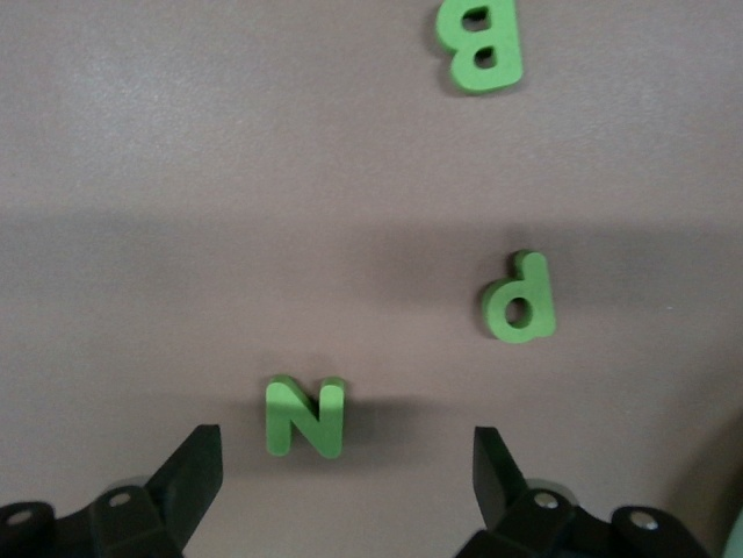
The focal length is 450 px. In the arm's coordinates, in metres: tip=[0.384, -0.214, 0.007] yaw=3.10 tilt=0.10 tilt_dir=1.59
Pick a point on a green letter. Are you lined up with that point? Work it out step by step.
Green letter: pixel (290, 407)
Going straight down, the gripper lands at: (349, 429)
Offset right in the picture: about -0.022 m
Offset up in the picture: about 0.014 m
Picture right, in the arm's axes = (cos(yaw), sin(yaw)) = (cos(3.10), sin(3.10)) = (-0.999, 0.042)
Picture up, in the arm's axes = (-sin(yaw), cos(yaw)) = (-0.042, -0.999)
Move = offset right * picture right + offset up * picture up = -0.022 * (-0.999, 0.042) + 0.014 * (-0.042, -0.999) = (0.021, -0.015) m
New position = tip + move = (0.384, -0.214) + (0.021, -0.015) = (0.405, -0.229) m
Length of the move = sqrt(0.021^2 + (-0.015)^2) = 0.026 m
Lined up (within 0.02 m)? 0.026 >= 0.02, so no
